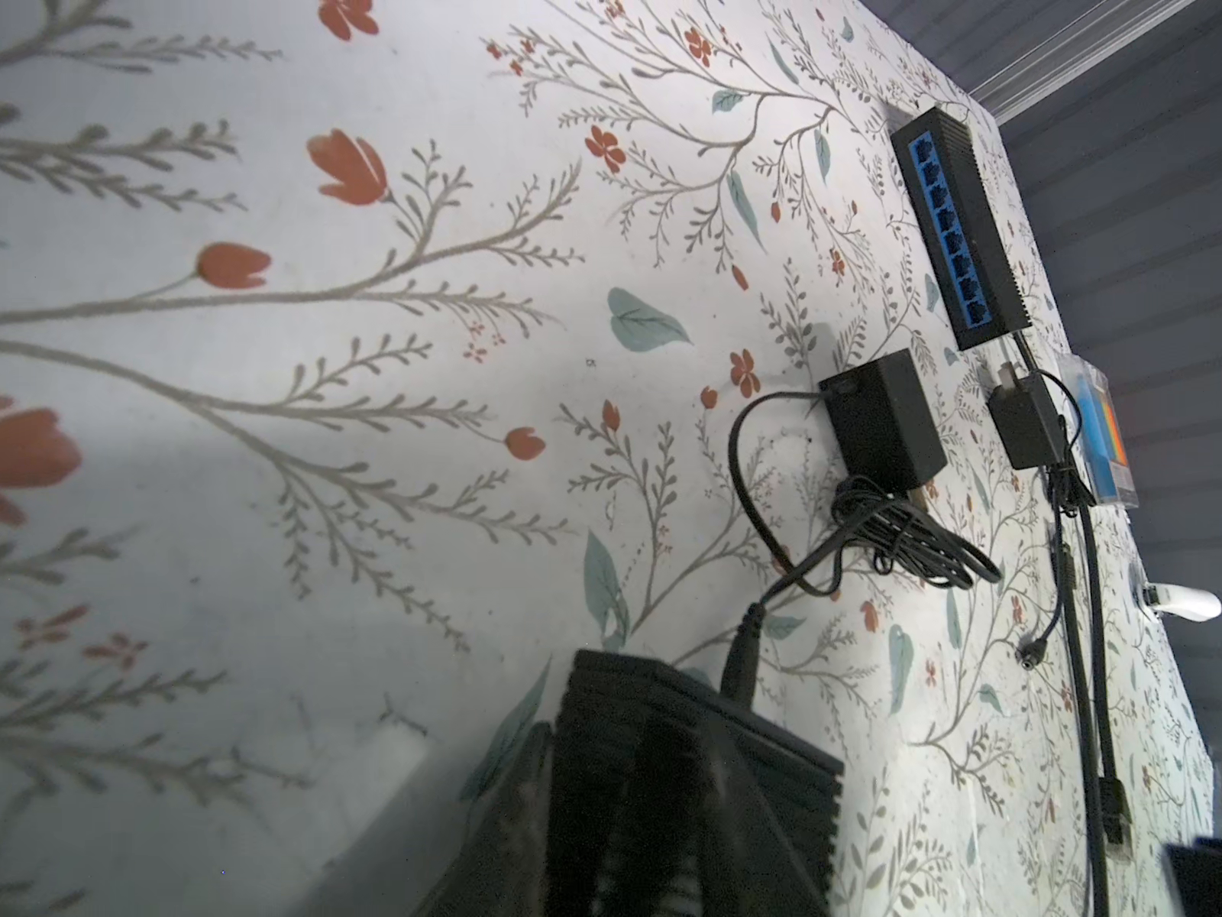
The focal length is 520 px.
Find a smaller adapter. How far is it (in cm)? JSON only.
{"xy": [1023, 412], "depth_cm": 33.2}
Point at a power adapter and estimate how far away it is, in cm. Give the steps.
Position in the image: (875, 399)
Endpoints: (838, 443), (930, 412)
Size in the image = √((930 − 838)² + (443 − 412)²) = 97 px
True size ≈ 3.9 cm
Depth = focal length × true size / size in the image = 520 × 3.9 / 97 = 20.9 cm
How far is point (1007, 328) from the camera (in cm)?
31.5
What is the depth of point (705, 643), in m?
0.14
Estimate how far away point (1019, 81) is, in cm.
58.4
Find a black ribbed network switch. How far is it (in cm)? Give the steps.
Position in the image: (931, 141)
Endpoints: (923, 114), (995, 338)
Size in the image = √((995 − 923)² + (338 − 114)²) = 235 px
True size ≈ 13.9 cm
Depth = focal length × true size / size in the image = 520 × 13.9 / 235 = 30.8 cm
